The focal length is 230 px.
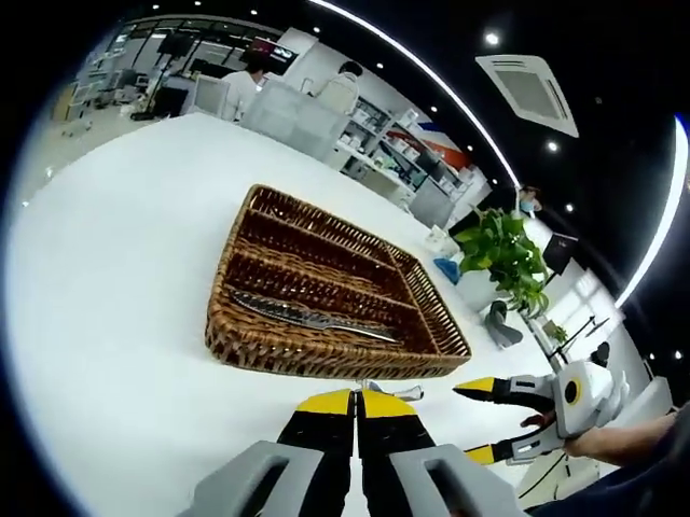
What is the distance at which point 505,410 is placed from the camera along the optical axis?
22.1 centimetres

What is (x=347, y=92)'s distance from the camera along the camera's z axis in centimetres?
68.9

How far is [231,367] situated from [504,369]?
35.4 cm

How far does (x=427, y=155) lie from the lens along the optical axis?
2.391 meters

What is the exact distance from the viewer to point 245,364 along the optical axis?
0.309 ft

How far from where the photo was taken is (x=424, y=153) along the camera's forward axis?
239.2 centimetres

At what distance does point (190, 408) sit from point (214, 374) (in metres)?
0.022

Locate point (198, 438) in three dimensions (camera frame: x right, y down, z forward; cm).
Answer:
(-6.9, 6.9, 6.1)

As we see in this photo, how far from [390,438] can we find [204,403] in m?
0.081

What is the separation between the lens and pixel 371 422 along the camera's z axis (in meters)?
0.070

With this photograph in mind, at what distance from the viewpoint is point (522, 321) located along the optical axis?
516 millimetres

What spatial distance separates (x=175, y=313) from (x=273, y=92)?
615 millimetres

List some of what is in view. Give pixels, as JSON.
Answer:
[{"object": "knife", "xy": [308, 316]}, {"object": "wicker cutlery basket", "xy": [256, 348]}, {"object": "potted green plant", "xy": [501, 242]}]

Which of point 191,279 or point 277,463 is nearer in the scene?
point 277,463

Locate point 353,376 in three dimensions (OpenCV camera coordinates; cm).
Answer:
(-0.3, 5.8, 12.7)

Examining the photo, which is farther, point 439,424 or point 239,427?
point 439,424

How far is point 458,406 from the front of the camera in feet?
0.567

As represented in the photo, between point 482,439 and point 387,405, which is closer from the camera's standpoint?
point 387,405
